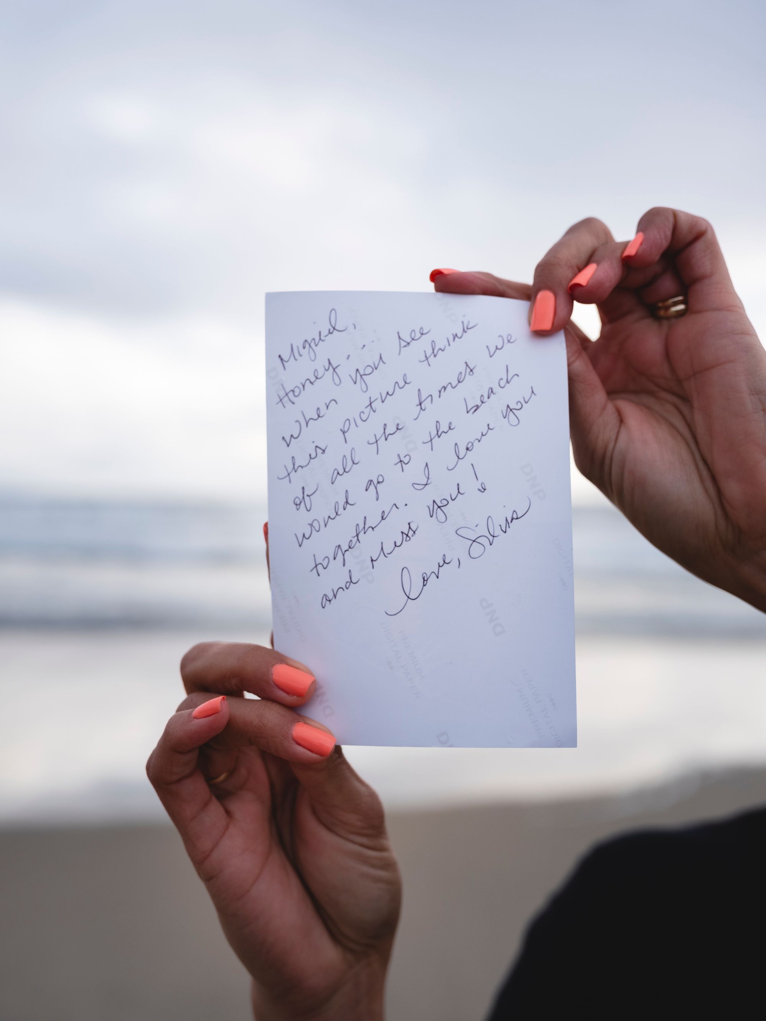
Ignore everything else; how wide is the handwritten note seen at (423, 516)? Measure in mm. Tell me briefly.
To fit around the handwritten note seen at (423, 516), the fingers should spread 101 millimetres.

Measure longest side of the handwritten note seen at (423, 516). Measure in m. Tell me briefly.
The longest side of the handwritten note seen at (423, 516) is approximately 0.153 metres.

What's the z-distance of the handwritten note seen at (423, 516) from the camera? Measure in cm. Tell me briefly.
The camera sees the handwritten note seen at (423, 516) at a depth of 23.9 centimetres.

